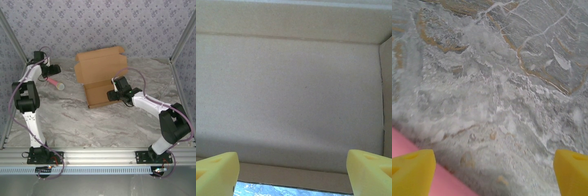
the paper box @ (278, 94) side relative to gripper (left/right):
Left
